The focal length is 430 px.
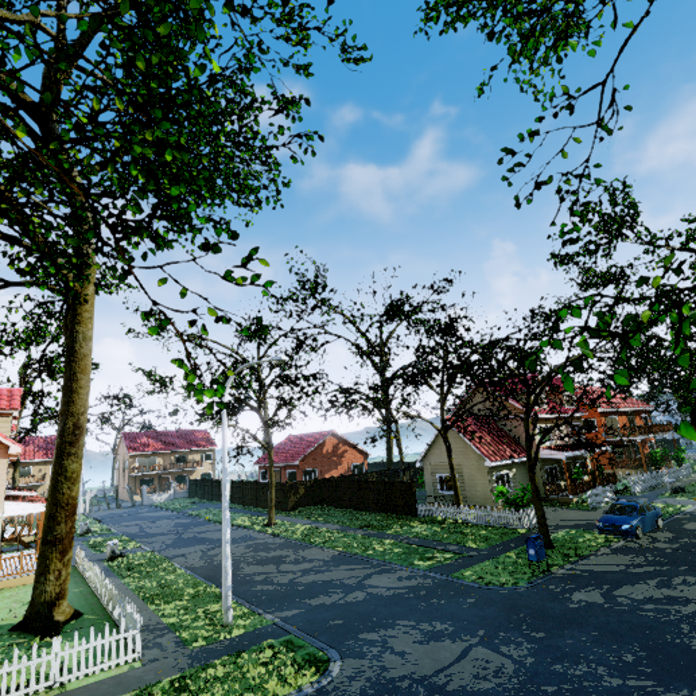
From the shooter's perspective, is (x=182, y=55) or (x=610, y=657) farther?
(x=610, y=657)

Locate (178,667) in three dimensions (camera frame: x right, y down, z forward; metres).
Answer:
(-4.54, 8.52, 11.47)

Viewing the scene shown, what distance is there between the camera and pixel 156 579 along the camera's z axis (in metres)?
19.8

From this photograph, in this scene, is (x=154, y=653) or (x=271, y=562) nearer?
(x=154, y=653)

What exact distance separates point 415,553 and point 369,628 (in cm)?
844

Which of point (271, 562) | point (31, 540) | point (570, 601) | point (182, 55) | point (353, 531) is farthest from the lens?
point (31, 540)

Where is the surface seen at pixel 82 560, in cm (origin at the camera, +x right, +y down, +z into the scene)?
(-1336, 1069, 2146)

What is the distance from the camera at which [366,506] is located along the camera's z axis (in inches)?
1323

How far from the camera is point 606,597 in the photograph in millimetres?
14241

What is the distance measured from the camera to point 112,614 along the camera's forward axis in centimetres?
1515

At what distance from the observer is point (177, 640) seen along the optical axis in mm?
13048

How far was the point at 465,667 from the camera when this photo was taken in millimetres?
10579

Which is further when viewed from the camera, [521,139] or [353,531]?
[353,531]

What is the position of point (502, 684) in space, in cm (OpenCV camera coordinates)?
(344, 750, 974)

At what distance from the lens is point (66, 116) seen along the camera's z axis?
580 centimetres

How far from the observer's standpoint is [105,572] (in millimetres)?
21566

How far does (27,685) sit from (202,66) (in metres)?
14.5

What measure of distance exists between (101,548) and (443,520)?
22.0 m

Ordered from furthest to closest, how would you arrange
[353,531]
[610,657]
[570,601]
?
[353,531], [570,601], [610,657]

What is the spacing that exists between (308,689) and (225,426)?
8.13 metres

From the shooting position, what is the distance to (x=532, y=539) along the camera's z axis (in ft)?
56.6

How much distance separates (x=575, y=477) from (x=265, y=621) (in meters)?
26.8

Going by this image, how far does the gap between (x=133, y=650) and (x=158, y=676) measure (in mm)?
2116
